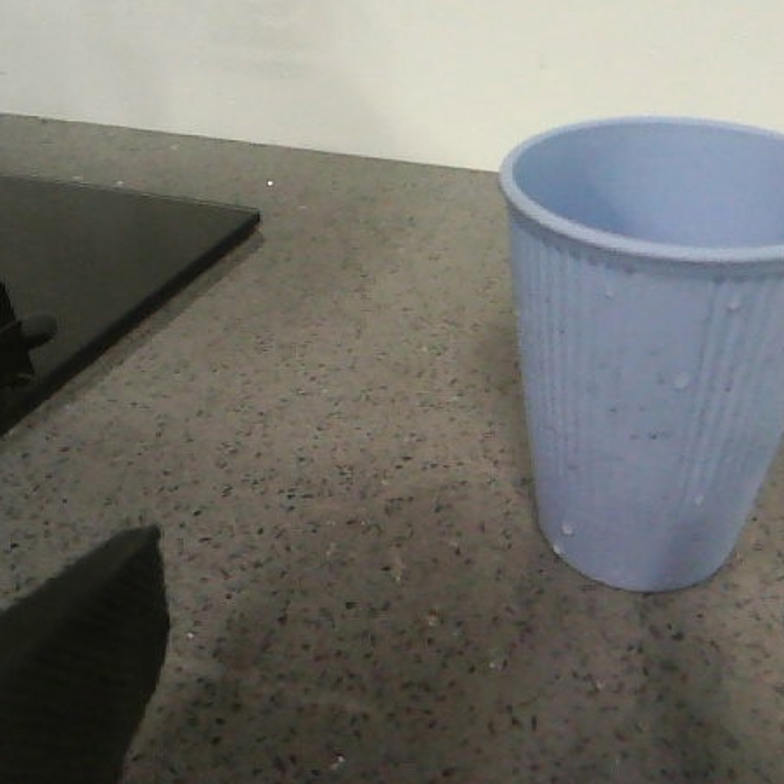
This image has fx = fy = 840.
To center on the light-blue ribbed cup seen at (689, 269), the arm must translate right.
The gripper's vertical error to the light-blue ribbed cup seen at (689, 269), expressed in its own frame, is 32 mm up.
